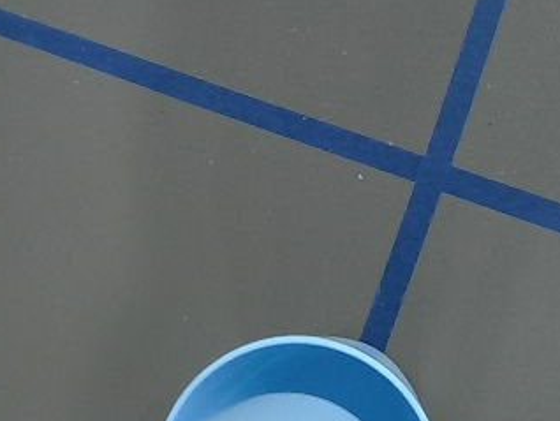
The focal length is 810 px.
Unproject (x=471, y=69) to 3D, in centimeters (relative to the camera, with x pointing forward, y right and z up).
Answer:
(28.8, 6.9, 5.1)

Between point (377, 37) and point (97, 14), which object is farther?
point (97, 14)

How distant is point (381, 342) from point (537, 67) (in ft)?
0.372

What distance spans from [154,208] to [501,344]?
0.137 meters

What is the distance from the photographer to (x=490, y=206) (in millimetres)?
285

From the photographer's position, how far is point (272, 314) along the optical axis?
30.0cm

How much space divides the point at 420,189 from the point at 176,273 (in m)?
0.096

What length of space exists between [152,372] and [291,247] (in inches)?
2.75

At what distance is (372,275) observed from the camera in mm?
293

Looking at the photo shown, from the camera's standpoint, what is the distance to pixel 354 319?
11.56 inches

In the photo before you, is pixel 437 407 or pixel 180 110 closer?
pixel 437 407

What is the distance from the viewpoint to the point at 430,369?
28.7 cm

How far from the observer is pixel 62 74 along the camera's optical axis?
32.1 cm

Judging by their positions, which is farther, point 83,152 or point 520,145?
point 83,152

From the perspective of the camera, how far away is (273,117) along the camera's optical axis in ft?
0.993

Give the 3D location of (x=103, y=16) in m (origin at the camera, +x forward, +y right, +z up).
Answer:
(0.318, -0.068, 0.075)

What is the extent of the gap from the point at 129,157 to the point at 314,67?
0.078 meters

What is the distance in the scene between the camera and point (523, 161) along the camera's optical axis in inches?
11.14

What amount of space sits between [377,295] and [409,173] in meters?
0.045

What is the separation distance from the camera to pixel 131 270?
1.024ft

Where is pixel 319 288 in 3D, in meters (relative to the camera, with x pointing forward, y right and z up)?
(0.297, 0.015, -0.028)
